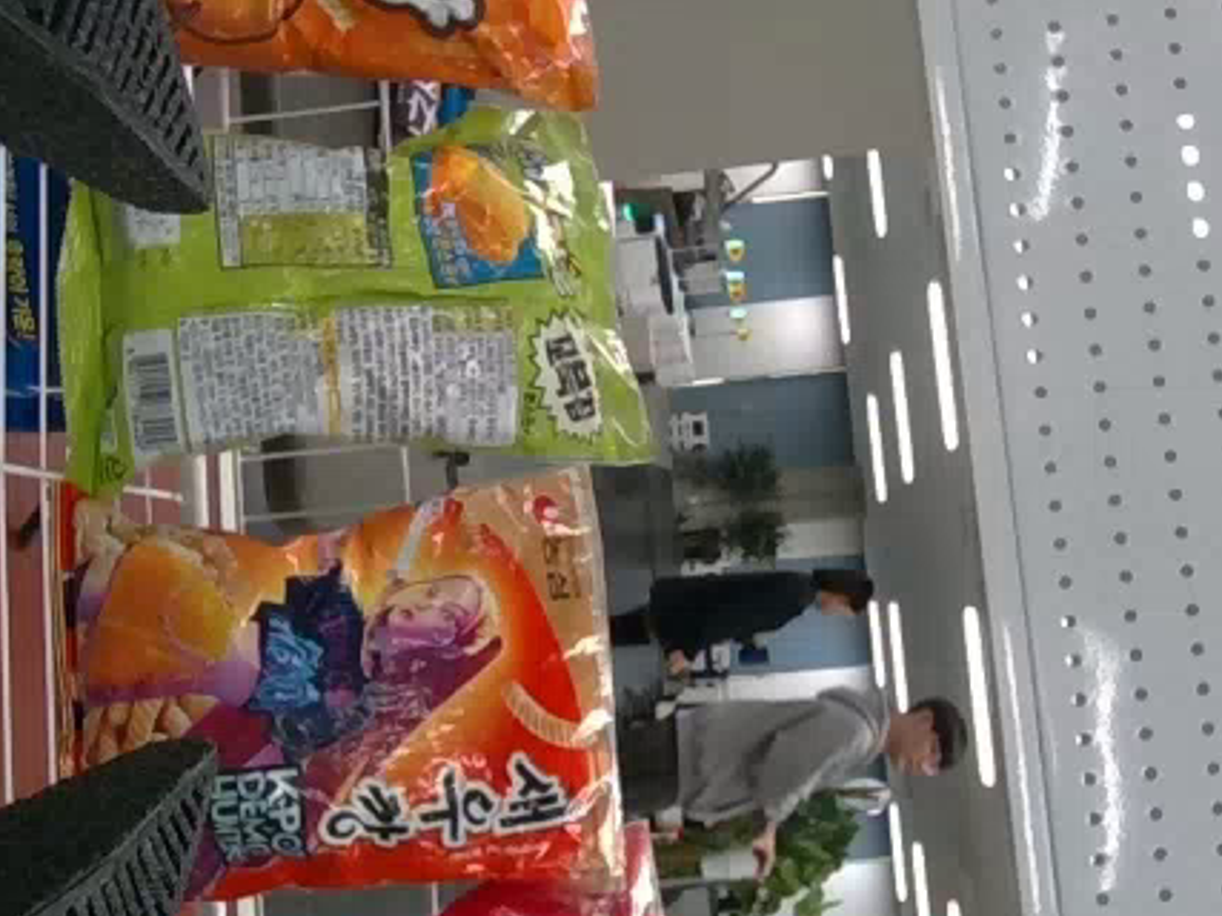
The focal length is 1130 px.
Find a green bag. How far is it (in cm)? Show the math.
Location: (419, 293)
Opposite edges: (61, 313), (610, 282)
Size in the image = sqrt((610 - 61)^2 + (313 - 282)^2) = 550 px
True size ≈ 22.1 cm
Depth = focal length * true size / size in the image = 1130 * 22.1 / 550 = 45.4 cm
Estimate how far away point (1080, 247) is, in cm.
47.8
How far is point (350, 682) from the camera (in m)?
0.399
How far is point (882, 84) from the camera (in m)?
1.968
